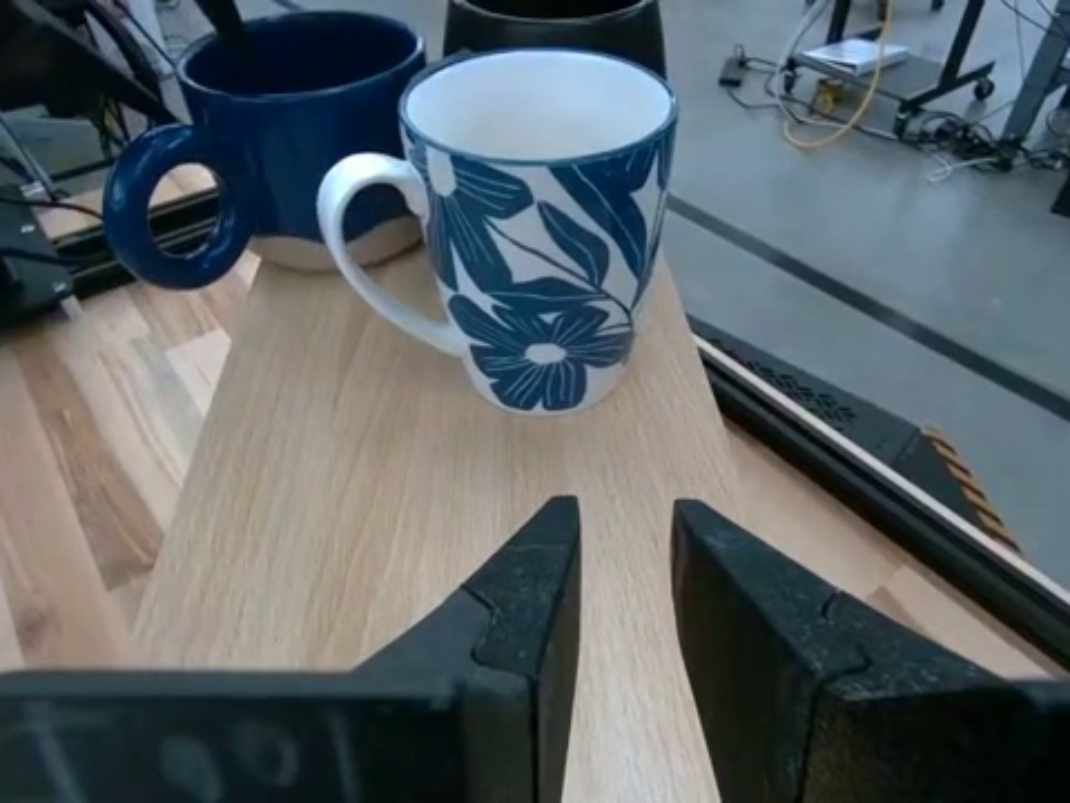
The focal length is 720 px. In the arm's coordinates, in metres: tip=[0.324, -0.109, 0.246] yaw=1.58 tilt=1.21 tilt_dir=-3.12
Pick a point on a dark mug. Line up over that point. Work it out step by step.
Dark mug: at (286, 137)
Where the gripper would land: (614, 755)
Gap right in the picture ≈ -0.111 m
Gap up in the picture ≈ 0.199 m
Picture right, in the arm's axes = (cos(yaw), sin(yaw)) = (cos(1.58), sin(1.58)) = (-0.009, 1.000)
Picture up, in the arm's axes = (-sin(yaw), cos(yaw)) = (-1.000, -0.009)
Move = gap right * picture right + gap up * picture up = -0.111 * (-0.009, 1.000) + 0.199 * (-1.000, -0.009) = (-0.198, -0.113) m
New position = tip + move = (0.324, -0.109) + (-0.198, -0.113) = (0.126, -0.222) m
Distance to move = sqrt((-0.198)^2 + (-0.113)^2) = 0.228 m
Lined up before moving (within 0.02 m)? 0.228 >= 0.02, so no
